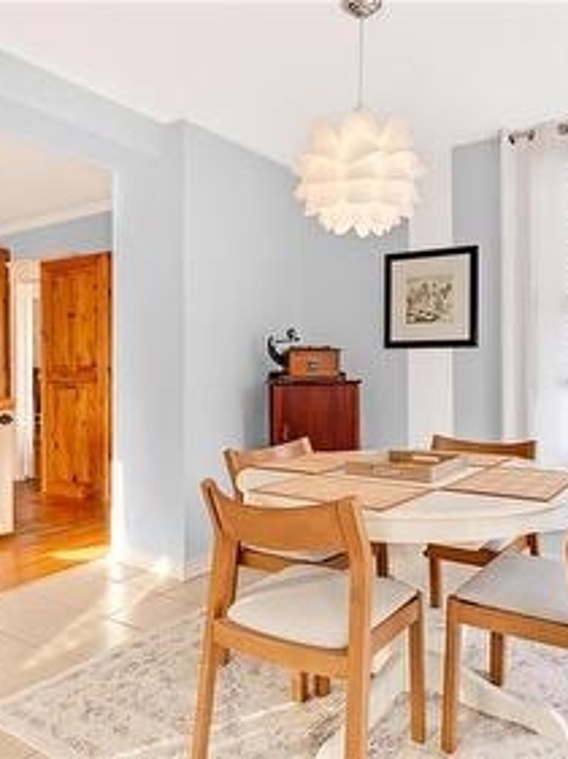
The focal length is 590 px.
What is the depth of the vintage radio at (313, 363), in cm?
342.8
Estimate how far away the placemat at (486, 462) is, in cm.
220.5
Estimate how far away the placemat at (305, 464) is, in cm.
208.2
